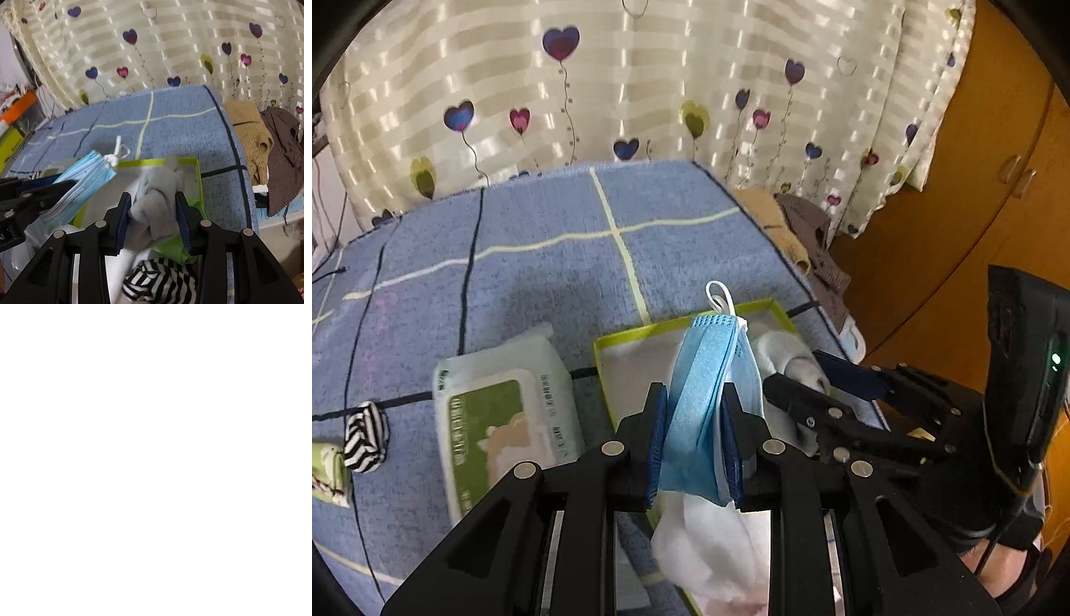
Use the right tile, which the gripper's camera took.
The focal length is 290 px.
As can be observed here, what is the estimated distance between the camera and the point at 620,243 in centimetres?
29.4

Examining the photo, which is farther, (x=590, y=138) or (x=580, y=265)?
(x=590, y=138)

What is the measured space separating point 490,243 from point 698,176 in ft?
0.989

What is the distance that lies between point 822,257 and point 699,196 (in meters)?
0.479

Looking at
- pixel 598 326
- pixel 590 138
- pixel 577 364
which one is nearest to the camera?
pixel 577 364

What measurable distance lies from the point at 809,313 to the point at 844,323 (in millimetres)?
541

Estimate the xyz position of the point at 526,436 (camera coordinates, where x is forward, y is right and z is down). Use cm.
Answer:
(11.3, -7.7, 5.6)

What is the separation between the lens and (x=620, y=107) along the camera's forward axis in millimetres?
367

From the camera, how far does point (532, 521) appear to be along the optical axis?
5.0cm

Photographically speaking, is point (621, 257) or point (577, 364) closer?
point (577, 364)

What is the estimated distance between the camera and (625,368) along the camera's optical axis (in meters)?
0.193

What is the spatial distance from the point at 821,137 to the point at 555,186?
2.070 ft

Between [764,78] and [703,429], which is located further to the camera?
[764,78]

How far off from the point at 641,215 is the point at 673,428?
11.19 inches

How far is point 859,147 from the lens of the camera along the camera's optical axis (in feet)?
1.812

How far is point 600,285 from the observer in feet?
0.838

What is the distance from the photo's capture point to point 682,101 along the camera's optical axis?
41.9 centimetres

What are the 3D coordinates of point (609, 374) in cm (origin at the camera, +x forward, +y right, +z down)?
(18.8, -5.3, 3.7)

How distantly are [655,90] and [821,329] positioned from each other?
44.2 centimetres

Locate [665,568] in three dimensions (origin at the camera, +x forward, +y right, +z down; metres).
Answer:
(0.097, -0.011, 0.115)

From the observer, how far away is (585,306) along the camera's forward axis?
23.9 cm

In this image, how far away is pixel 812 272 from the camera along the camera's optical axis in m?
0.644

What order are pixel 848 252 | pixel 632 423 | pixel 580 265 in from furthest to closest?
pixel 848 252, pixel 580 265, pixel 632 423
